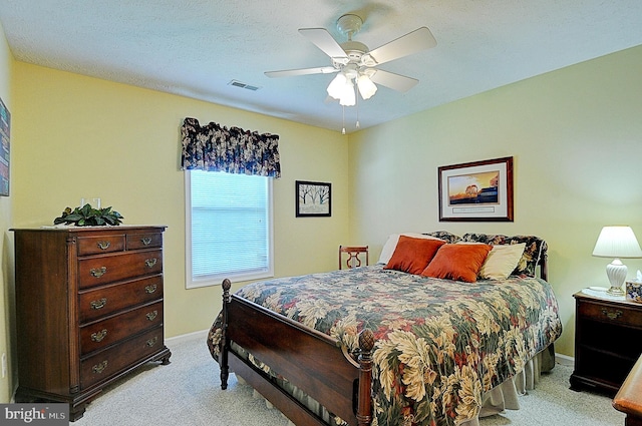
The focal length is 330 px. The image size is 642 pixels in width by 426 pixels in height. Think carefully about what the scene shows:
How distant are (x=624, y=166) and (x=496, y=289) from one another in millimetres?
1471

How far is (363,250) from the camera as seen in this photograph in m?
4.41

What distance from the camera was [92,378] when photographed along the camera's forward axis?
233cm

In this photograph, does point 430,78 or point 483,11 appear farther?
point 430,78

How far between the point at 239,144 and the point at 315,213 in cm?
145

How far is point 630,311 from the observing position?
2.27 meters

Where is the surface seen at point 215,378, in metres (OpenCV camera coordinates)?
(-0.86, 1.35, 2.73)

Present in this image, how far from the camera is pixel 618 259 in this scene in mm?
2584

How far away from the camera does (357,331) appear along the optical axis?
166 centimetres

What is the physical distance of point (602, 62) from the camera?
2.73 meters

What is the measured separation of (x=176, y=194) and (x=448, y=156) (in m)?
3.04

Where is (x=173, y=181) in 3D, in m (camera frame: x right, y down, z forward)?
(-1.56, -0.33, 3.51)

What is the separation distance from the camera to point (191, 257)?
362cm

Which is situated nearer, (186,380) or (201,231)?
(186,380)

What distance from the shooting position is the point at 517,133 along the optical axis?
3258 mm

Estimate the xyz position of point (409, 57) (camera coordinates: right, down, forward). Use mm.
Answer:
(715, -1253, 2693)

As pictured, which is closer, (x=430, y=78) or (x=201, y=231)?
(x=430, y=78)

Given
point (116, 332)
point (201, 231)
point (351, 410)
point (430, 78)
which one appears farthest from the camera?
point (201, 231)

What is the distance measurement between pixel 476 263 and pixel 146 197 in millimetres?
3140

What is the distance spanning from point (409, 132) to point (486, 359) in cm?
298

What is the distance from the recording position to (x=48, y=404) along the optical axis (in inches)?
88.0

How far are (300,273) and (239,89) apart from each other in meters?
2.45

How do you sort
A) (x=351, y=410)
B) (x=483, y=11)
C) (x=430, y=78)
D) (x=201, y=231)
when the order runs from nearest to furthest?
(x=351, y=410), (x=483, y=11), (x=430, y=78), (x=201, y=231)
